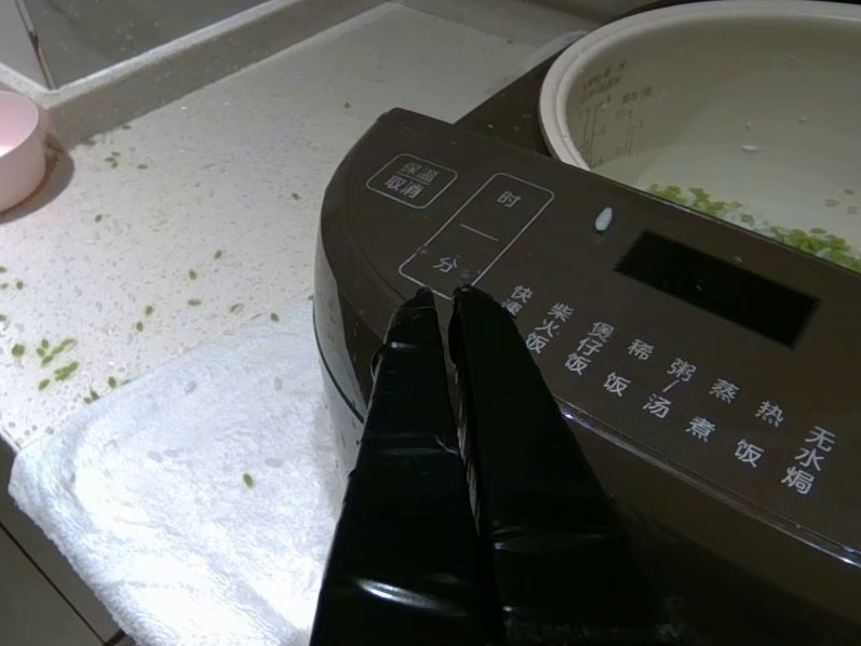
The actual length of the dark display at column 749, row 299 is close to 4.2 centimeters.
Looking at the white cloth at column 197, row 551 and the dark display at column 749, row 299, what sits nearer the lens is the dark display.
